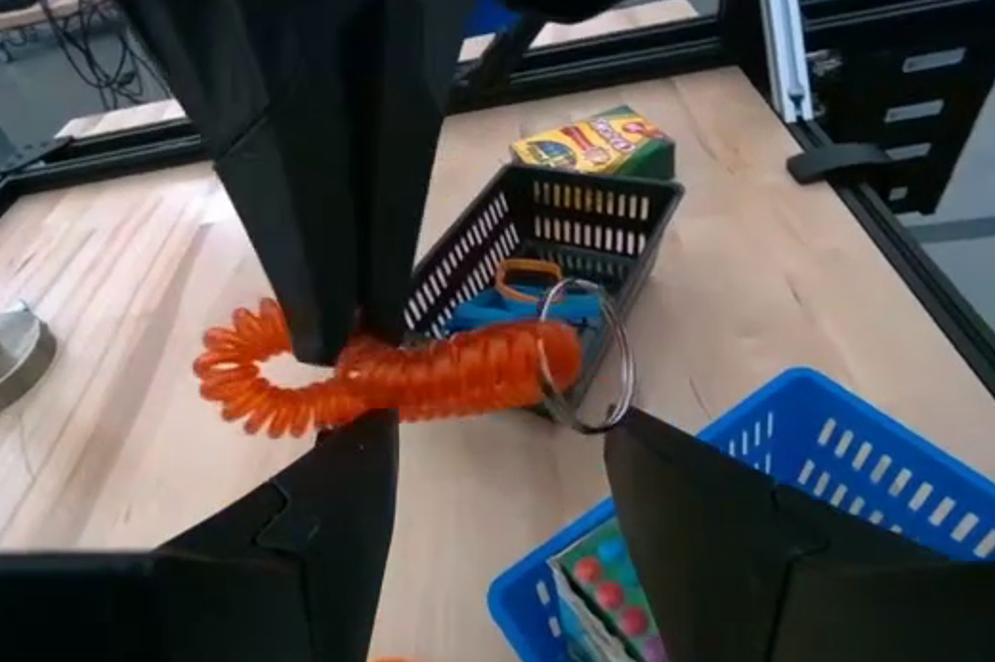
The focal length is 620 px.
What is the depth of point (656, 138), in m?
0.429
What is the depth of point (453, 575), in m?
0.268
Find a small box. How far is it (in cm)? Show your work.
Pixel: (612, 144)
Edges: (542, 133), (673, 147)
Apparent size = sqrt((673 - 542)**2 + (147 - 133)**2) = 132 px
Physical size ~ 9.6 cm
Distance from the camera = focal length * physical size / apparent size = 620 * 9.6 / 132 = 45.1 cm
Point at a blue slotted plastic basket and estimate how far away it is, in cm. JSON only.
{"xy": [803, 430], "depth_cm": 24.3}
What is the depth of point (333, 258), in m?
0.089
